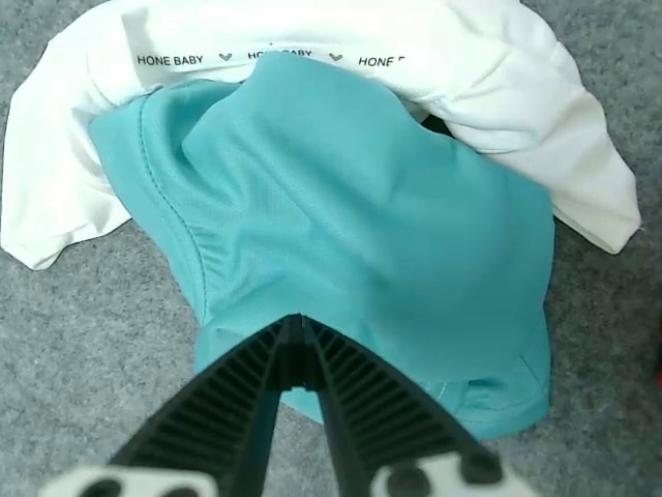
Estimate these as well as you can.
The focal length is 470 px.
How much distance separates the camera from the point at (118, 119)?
roughly 18.4cm

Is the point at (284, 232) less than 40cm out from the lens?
yes

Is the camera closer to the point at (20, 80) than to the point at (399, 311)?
no

